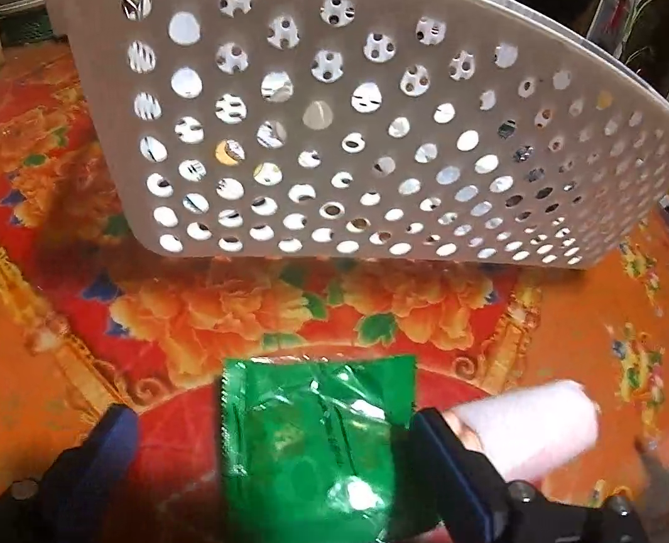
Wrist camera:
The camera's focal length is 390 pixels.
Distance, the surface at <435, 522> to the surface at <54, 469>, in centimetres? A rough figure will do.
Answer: 11 cm.
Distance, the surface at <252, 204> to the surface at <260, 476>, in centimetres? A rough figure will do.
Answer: 9 cm.
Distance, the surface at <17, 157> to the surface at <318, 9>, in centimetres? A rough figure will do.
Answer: 24 cm.
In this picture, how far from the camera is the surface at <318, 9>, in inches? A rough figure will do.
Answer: 3 in.
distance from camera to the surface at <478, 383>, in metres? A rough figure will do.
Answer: 0.15 m.
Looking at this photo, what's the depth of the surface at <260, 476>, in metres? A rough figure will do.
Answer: 0.10 m.
